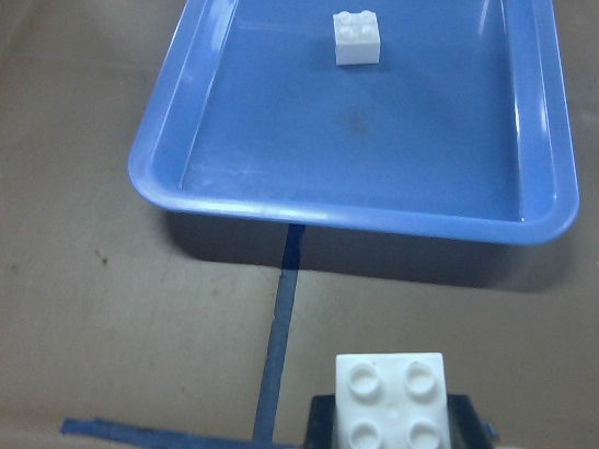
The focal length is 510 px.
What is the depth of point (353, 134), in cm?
35.2
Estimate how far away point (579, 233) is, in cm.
31.7
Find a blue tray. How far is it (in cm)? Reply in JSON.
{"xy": [441, 140], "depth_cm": 35.2}
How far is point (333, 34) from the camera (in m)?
0.401
